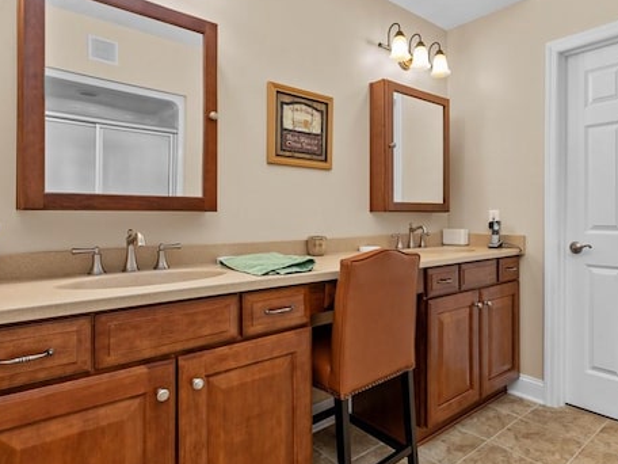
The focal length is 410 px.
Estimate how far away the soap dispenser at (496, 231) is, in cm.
263.9
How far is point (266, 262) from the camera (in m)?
1.60
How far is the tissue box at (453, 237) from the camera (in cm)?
286.3
